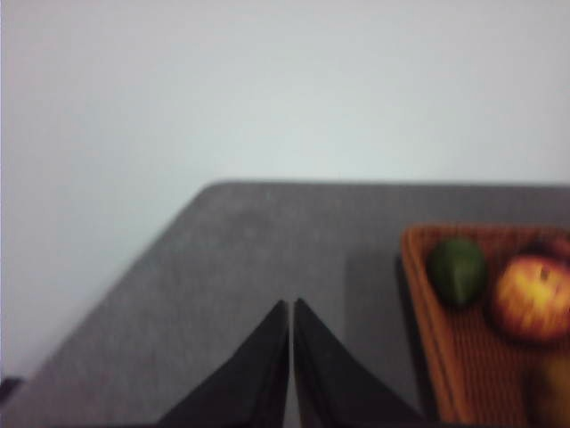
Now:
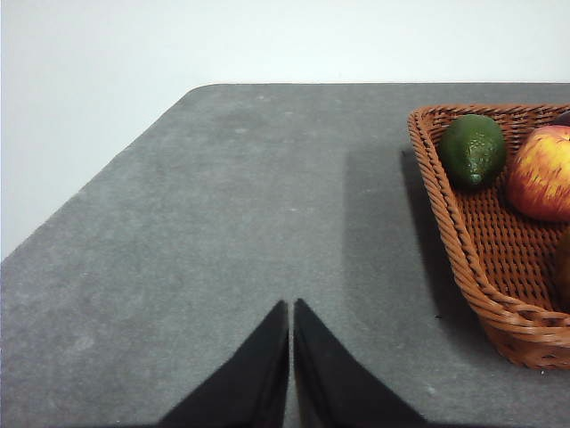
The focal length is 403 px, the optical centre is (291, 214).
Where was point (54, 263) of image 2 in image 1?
[80, 377]
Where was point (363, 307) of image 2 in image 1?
out of view
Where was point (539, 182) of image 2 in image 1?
[516, 312]
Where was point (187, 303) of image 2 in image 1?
hidden
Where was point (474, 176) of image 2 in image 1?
[460, 298]
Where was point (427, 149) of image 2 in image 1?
[417, 273]
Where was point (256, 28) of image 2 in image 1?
[264, 136]
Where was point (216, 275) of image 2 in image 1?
hidden
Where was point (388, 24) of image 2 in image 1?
[382, 135]
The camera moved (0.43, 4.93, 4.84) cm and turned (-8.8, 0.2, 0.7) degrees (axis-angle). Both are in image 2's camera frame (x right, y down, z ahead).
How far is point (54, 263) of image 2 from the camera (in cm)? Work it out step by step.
Same point in image 1: (80, 377)
Lens distortion: small
Without the rotation = (80, 377) rotated by (8.8, -0.2, -0.7) degrees = (90, 311)
Parallax in y = 311 - 263 = 48 px
Pixels from centre = 311 - 214 = 97 px
Depth = (focal length · move down - pixels from centre · move ahead) / parallax = (403 · 4.93 - 97 · 4.84) / 48 = (1986.79 - 469.48) / 48 = 1517.31 / 48 = 31.6 cm
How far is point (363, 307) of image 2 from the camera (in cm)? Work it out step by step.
Same point in image 1: out of view, so can't triangulate
Estimated depth ≈ 27.3 cm
